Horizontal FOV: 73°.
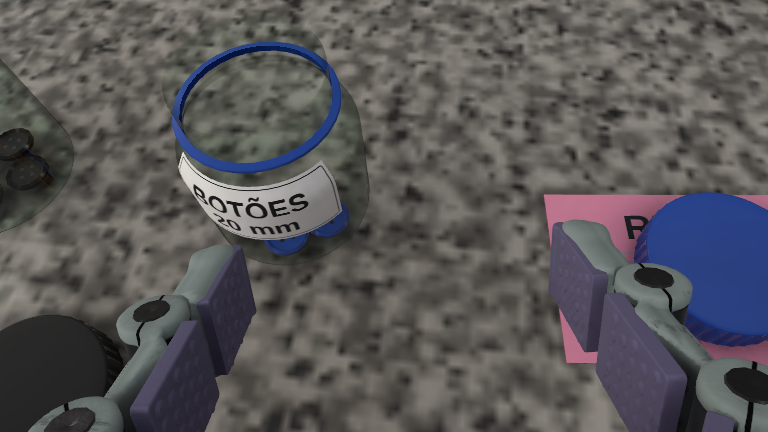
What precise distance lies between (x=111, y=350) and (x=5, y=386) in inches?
1.44

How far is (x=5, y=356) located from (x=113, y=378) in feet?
0.140

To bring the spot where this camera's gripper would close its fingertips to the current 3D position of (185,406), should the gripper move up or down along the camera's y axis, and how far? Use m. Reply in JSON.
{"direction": "down", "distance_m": 0.019}

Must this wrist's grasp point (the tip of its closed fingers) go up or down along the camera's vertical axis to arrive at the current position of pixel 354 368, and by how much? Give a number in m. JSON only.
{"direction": "down", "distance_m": 0.042}

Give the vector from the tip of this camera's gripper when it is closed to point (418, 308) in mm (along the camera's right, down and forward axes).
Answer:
(10, 20, 78)

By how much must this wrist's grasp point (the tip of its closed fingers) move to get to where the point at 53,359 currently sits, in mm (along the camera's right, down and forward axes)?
(-130, 36, 60)

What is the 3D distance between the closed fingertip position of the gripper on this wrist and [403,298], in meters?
0.083

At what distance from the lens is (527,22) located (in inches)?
11.73

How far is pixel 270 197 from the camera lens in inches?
7.15

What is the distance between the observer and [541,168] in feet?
0.815

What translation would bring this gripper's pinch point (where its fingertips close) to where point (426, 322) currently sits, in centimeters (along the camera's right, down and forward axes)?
(1.3, 2.5, 7.5)

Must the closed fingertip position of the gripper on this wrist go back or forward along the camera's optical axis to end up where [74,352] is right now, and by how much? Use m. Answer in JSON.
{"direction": "forward", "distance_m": 0.061}

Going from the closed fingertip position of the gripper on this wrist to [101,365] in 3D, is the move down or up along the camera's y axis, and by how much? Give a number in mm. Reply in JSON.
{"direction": "down", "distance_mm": 38}

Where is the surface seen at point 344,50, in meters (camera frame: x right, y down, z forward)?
(-0.022, -0.093, 0.294)

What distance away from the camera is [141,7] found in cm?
32.2

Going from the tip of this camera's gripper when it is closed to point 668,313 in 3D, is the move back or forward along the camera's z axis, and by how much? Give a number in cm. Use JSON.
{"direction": "back", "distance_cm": 3.4}

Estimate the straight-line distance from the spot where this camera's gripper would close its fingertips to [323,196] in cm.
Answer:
6.3

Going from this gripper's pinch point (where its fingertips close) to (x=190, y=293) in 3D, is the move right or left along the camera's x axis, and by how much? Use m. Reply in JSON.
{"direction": "left", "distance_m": 0.049}

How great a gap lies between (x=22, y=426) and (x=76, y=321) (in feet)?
0.130

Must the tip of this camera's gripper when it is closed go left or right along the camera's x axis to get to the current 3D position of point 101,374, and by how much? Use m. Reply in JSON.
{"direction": "left", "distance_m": 0.110}
